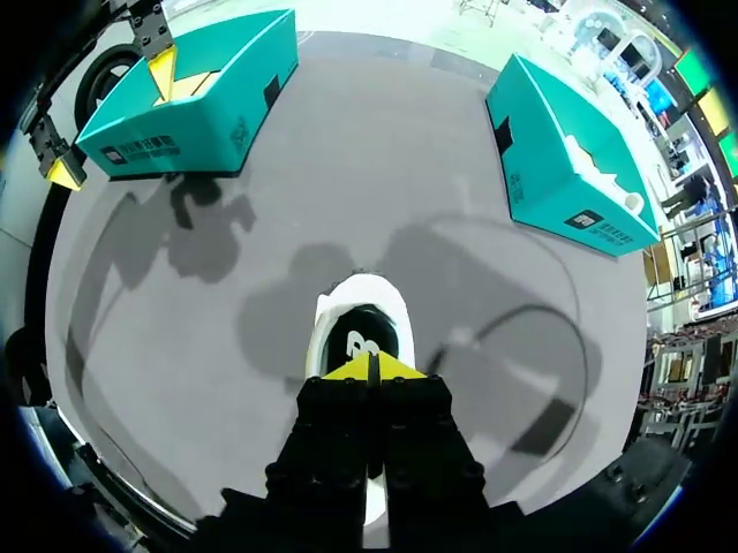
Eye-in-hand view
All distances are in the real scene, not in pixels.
1. Tell me how far it is between the spot at pixel (386, 236) and the spot at pixel (471, 322).
0.147 metres
2. Checking: how far is the spot at pixel (562, 331) from the spot at pixel (476, 320)?
0.177 metres
3. Work out how far the spot at pixel (386, 236) is from the camera's viewpoint.
0.289 metres
4. How far into the scene is the spot at pixel (450, 255), counting from the camera?
0.295 metres
